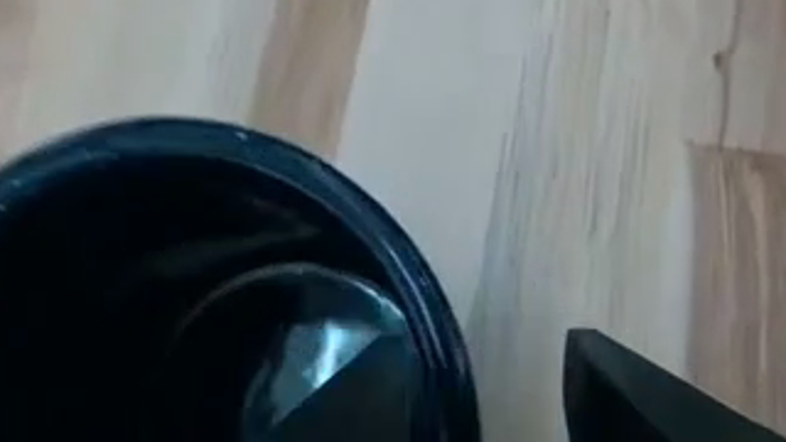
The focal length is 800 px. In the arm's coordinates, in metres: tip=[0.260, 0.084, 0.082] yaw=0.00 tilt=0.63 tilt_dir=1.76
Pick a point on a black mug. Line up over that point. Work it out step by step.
Black mug: pixel (92, 195)
Going straight down, the gripper lands at: (500, 404)
Gap right in the image ≈ -0.063 m
Gap up in the image ≈ 0.030 m
Image right, in the arm's axes = (cos(yaw), sin(yaw)) = (cos(0.00), sin(0.00)) = (1.000, 0.000)
Image up, in the arm's axes = (-sin(yaw), cos(yaw)) = (0.000, 1.000)
Move = gap right × image right + gap up × image up = -0.063 × (1.000, 0.000) + 0.030 × (0.000, 1.000) = (-0.063, 0.030) m
Target = tip + move = (0.260, 0.084) + (-0.063, 0.030) = (0.197, 0.114) m
Length of the move = √((-0.063)² + 0.030²) = 0.070 m
Already lined up (within 0.02 m)? 0.070 ≥ 0.02, so no
